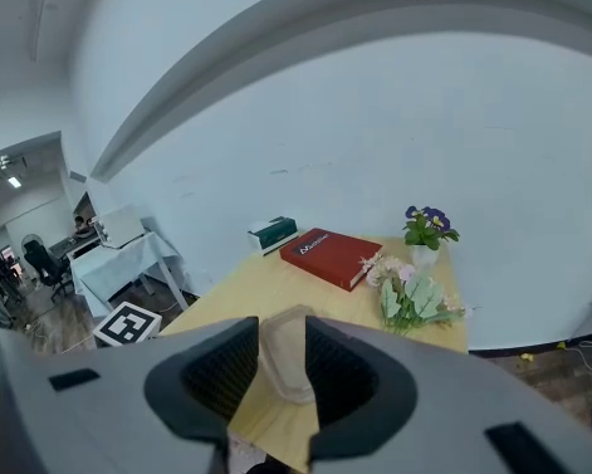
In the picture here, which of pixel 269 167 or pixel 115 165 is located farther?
pixel 115 165

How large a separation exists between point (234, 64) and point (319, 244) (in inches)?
28.03

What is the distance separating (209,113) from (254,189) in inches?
15.12

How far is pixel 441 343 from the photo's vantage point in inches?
10.14

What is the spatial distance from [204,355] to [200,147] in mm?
922

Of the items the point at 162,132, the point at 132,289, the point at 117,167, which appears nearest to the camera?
the point at 162,132

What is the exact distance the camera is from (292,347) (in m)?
0.32

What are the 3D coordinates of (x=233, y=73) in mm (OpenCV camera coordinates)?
(-223, -603, 538)

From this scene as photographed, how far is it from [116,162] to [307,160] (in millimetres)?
1776

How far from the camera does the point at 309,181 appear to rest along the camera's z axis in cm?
63.8

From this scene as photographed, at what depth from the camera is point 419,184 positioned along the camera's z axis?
49.9 centimetres

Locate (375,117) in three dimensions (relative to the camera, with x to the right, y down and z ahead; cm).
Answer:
(23.1, -33.5, 46.6)

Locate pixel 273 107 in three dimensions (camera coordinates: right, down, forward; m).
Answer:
(-0.071, -0.438, 0.558)

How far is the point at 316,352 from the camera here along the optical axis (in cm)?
9.5

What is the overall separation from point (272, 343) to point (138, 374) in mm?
323

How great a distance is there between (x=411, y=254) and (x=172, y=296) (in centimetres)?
201.1

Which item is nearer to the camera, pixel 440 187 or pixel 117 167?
pixel 440 187

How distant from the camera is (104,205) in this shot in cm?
155.8

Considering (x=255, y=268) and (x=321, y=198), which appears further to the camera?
(x=321, y=198)

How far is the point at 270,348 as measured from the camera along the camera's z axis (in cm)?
32.0

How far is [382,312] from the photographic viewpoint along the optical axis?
0.34 m

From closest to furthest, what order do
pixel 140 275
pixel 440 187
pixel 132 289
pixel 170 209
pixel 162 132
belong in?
pixel 440 187 < pixel 162 132 < pixel 170 209 < pixel 140 275 < pixel 132 289

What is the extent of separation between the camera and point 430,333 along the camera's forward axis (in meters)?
0.28
